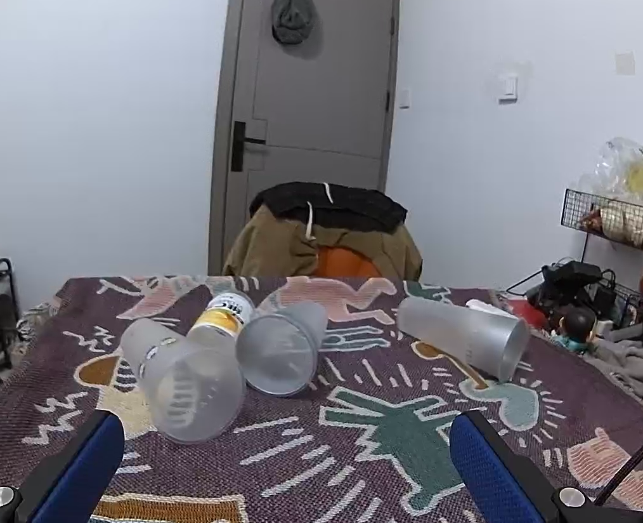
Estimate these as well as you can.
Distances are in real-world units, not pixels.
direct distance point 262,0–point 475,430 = 78.9 in.
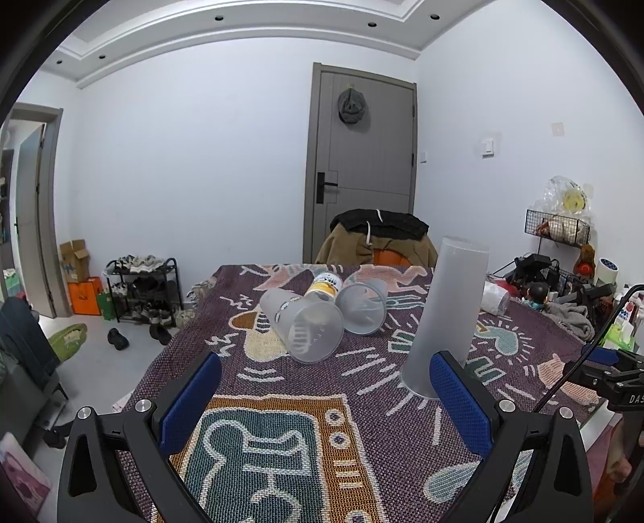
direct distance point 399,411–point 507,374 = 7.8 in.
